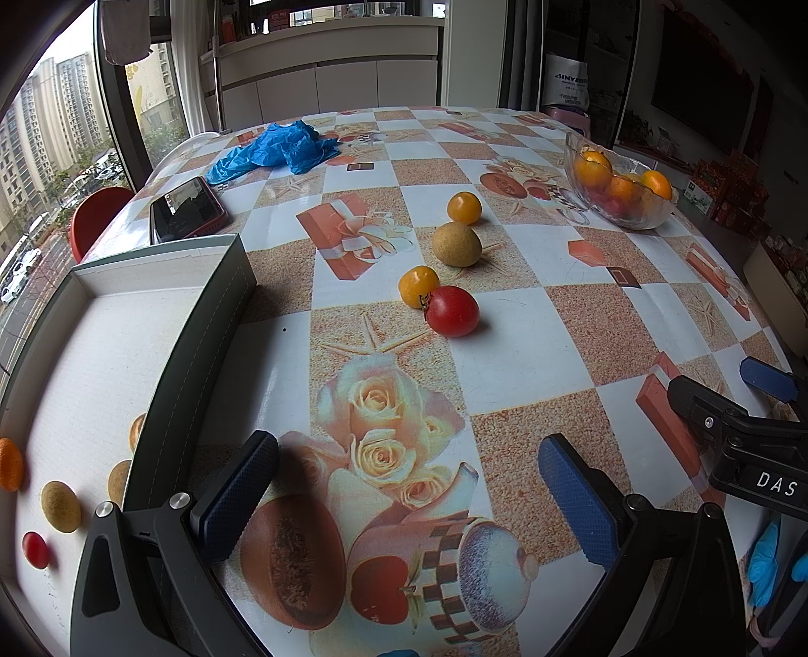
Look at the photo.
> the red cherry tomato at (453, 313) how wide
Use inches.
1 in
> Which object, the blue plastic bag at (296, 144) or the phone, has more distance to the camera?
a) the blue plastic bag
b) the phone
a
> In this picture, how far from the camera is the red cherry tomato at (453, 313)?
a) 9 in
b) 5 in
b
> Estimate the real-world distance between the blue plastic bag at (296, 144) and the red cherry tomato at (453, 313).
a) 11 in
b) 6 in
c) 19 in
a
